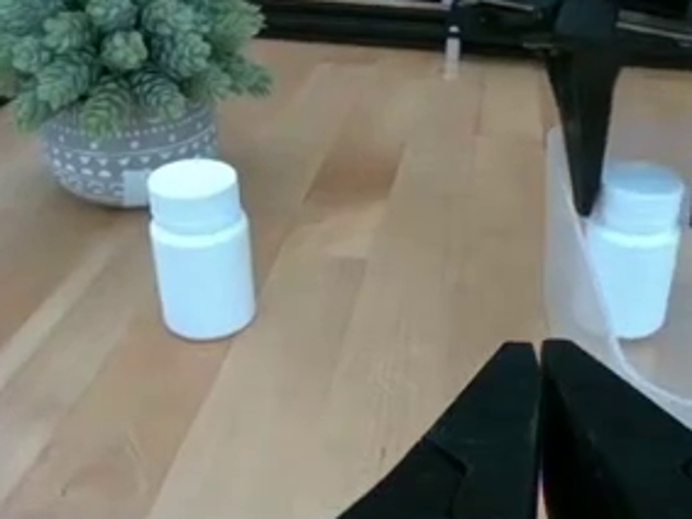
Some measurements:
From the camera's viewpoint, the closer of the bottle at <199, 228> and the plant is the bottle.
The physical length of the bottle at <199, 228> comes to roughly 0.080 m.
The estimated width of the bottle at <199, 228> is 0.038 m.
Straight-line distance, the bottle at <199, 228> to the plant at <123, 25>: 0.130 m.
